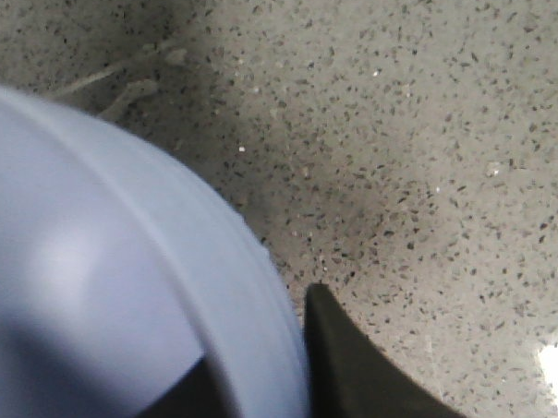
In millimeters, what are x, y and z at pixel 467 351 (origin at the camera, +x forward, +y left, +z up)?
(161, -67, -50)

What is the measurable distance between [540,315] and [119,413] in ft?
0.473

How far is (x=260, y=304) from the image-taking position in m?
0.086

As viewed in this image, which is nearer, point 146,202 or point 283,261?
point 146,202

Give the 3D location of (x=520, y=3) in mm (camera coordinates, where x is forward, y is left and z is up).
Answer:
(157, -85, 72)

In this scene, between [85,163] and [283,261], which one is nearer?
[85,163]

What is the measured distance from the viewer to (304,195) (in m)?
0.171

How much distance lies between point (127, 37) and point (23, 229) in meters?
0.085

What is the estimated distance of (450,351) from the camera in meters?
0.162

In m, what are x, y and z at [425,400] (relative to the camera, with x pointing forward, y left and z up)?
(0.067, -0.022, -0.028)

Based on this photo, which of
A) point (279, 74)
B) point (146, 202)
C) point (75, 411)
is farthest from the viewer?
point (279, 74)

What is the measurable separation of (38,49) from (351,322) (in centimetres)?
17.7

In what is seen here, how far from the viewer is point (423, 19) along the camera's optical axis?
0.535ft

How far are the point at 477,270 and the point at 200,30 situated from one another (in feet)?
0.453

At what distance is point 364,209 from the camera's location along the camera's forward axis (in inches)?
6.58

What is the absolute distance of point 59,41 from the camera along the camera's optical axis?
19.0cm

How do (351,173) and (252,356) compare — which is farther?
(351,173)

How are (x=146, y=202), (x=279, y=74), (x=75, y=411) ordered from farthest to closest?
(x=279, y=74)
(x=75, y=411)
(x=146, y=202)

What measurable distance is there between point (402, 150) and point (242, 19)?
8.0 cm

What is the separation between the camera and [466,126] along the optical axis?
160 mm

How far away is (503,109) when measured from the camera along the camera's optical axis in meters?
0.158

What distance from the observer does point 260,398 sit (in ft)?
0.237

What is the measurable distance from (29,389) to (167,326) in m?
0.054
